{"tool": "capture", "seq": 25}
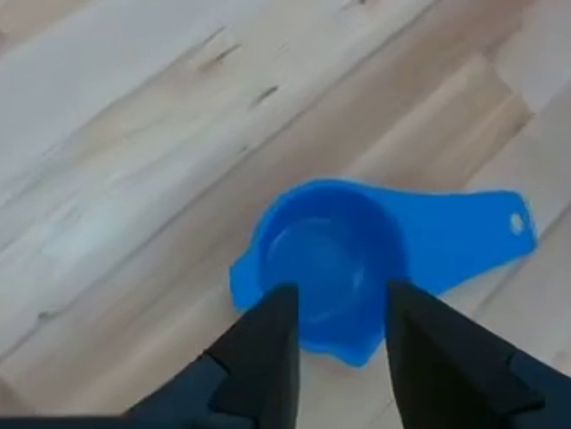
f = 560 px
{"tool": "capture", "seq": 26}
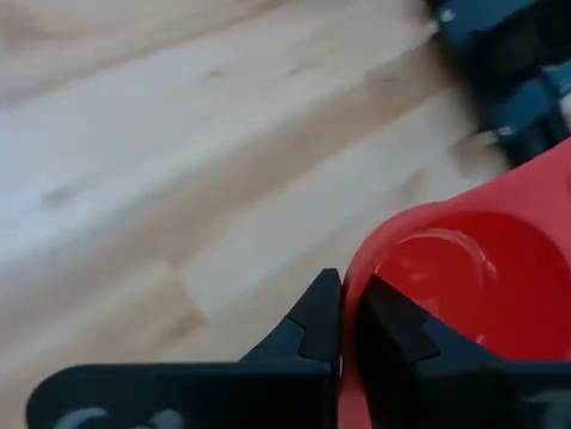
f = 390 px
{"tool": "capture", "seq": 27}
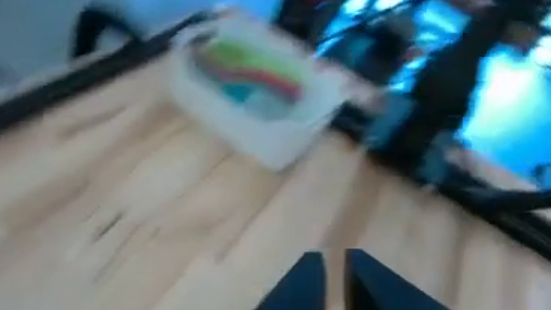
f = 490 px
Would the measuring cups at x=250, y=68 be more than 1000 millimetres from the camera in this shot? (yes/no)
No.
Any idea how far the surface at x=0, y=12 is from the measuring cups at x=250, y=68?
2136 millimetres.
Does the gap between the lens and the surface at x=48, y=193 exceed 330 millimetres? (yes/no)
Yes.
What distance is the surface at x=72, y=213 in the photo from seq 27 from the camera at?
447 millimetres.
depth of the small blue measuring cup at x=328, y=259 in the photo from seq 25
238 millimetres.
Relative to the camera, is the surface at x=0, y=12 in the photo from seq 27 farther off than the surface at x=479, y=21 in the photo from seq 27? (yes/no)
Yes.
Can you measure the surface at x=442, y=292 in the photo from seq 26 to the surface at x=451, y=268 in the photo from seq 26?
7 millimetres.
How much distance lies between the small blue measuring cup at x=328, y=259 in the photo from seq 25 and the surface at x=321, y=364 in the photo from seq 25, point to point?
44 millimetres.
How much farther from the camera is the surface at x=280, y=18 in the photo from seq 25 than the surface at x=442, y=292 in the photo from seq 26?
157 millimetres.
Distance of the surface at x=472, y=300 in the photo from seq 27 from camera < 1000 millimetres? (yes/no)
Yes.
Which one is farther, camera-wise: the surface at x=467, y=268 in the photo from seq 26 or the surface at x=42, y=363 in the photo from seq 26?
The surface at x=42, y=363 in the photo from seq 26.
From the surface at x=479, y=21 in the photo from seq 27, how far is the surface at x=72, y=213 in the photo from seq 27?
522 millimetres.
